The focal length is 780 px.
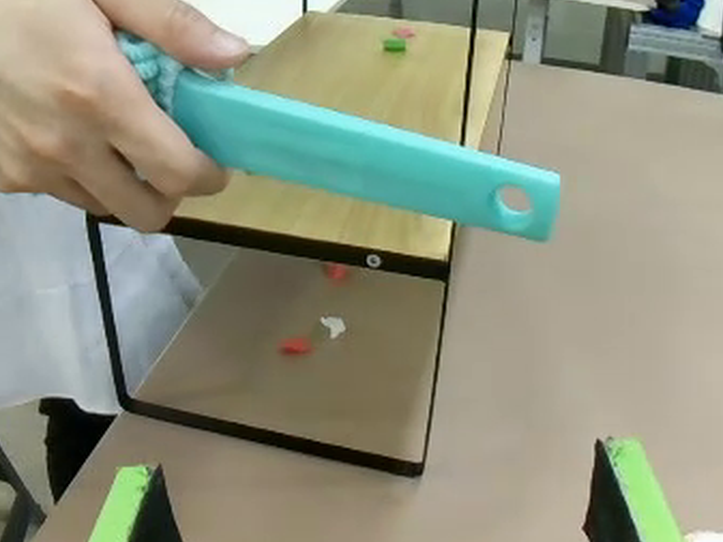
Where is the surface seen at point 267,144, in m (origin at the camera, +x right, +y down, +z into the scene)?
(-0.030, -0.041, 0.248)

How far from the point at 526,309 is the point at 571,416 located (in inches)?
4.79

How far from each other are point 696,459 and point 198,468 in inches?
12.85

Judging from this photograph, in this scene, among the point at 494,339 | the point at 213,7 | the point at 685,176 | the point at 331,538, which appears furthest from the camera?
the point at 213,7

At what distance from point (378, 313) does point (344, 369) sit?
0.070 m

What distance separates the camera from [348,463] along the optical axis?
47.8 centimetres

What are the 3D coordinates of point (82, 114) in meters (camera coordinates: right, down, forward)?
(-0.088, -0.049, 0.233)

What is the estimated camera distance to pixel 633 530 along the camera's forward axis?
4.40 inches

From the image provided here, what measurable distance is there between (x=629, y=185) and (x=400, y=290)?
324mm

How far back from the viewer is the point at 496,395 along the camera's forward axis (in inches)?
20.93

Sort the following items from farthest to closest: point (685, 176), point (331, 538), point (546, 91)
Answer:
point (546, 91) → point (685, 176) → point (331, 538)

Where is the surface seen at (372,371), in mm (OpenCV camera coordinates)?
(8, 71, 549)

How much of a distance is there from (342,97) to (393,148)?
12.44 inches

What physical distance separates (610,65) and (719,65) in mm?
551

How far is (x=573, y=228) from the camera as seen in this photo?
719mm

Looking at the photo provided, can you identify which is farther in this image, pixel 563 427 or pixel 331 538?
pixel 563 427

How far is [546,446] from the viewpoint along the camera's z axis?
19.40 inches

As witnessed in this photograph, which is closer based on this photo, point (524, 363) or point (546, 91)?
point (524, 363)

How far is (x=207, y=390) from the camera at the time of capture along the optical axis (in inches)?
20.76

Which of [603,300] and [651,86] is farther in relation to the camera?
[651,86]

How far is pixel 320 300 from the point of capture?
617 millimetres

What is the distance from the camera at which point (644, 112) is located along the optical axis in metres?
0.979

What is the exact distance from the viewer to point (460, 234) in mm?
702
